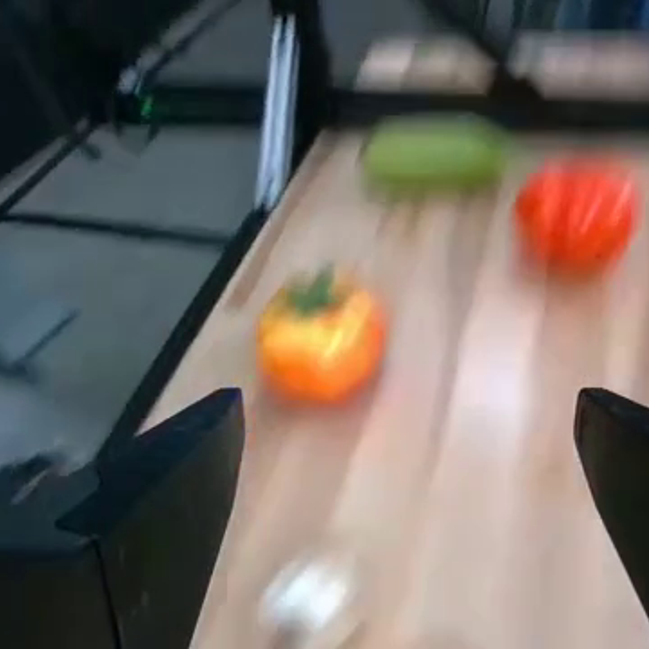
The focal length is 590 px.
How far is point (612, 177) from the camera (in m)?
0.392
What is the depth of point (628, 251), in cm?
42.1
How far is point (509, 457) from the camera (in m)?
0.327
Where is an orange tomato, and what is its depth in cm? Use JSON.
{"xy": [321, 321], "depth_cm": 33.3}
